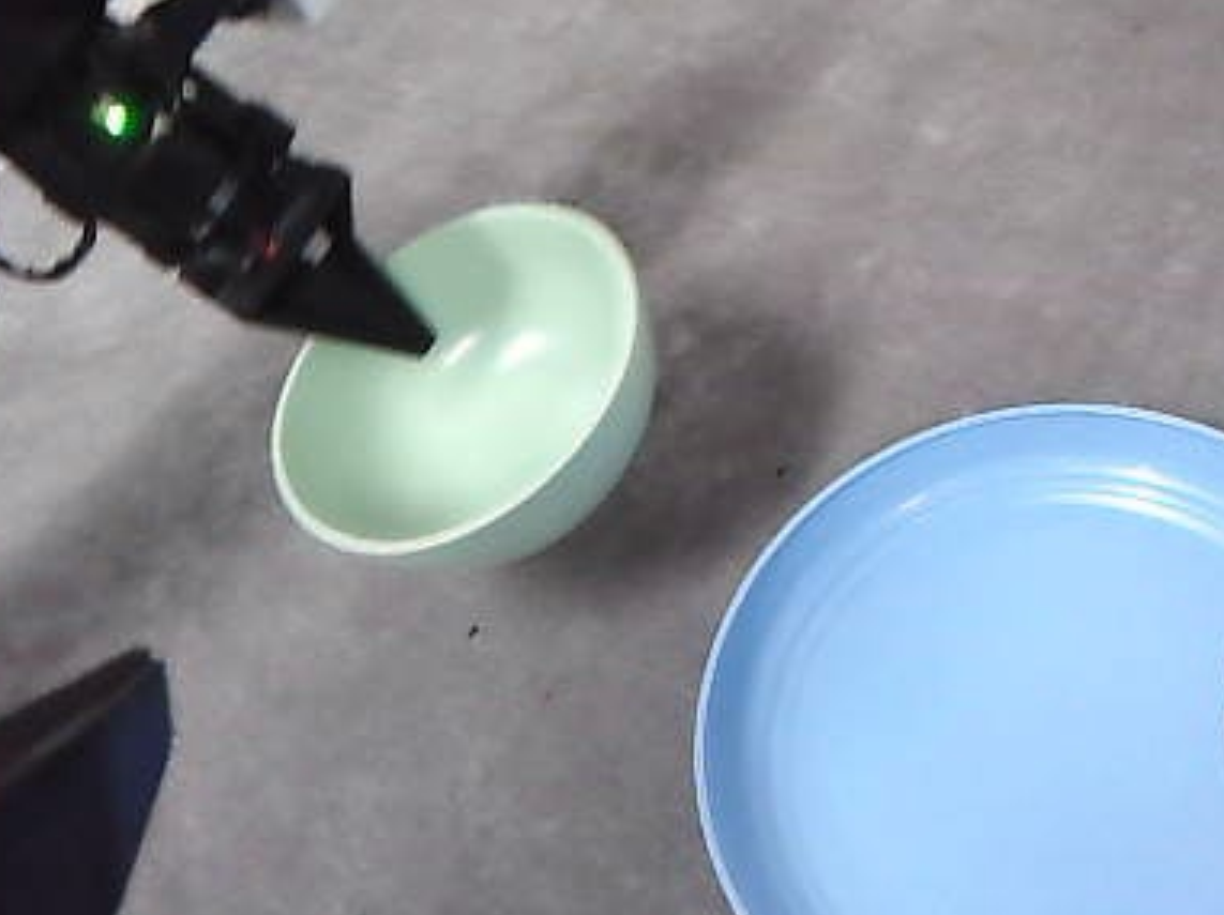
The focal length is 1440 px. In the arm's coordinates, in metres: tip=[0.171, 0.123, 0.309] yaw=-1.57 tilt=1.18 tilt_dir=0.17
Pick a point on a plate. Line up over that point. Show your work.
Plate: pixel (971, 791)
Spot straight below the gripper: below the image
Gap right in the image ≈ -0.028 m
Gap up in the image ≈ 0.132 m
Image right, in the arm's axes = (cos(yaw), sin(yaw)) = (cos(-1.57), sin(-1.57)) = (0.001, -1.000)
Image up, in the arm's axes = (-sin(yaw), cos(yaw)) = (1.000, 0.001)
Move = gap right × image right + gap up × image up = -0.028 × (0.001, -1.000) + 0.132 × (1.000, 0.001) = (0.132, 0.028) m
Target = tip + move = (0.171, 0.123) + (0.132, 0.028) = (0.303, 0.151) m
Distance to move = √(0.132² + 0.028²) = 0.135 m
Lined up before moving (within 0.02 m)? 0.135 ≥ 0.02, so no
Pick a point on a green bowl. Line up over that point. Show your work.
Green bowl: pixel (464, 454)
Spot straight below the gripper: below the image
Gap right in the image ≈ -0.186 m
Gap up in the image ≈ 0.273 m
Image right, in the arm's axes = (cos(yaw), sin(yaw)) = (cos(-1.57), sin(-1.57)) = (0.001, -1.000)
Image up, in the arm's axes = (-sin(yaw), cos(yaw)) = (1.000, 0.001)
Move = gap right × image right + gap up × image up = -0.186 × (0.001, -1.000) + 0.273 × (1.000, 0.001) = (0.273, 0.186) m
Target = tip + move = (0.171, 0.123) + (0.273, 0.186) = (0.444, 0.309) m
Distance to move = √(0.273² + 0.186²) = 0.330 m
Lined up before moving (within 0.02 m)? 0.330 ≥ 0.02, so no
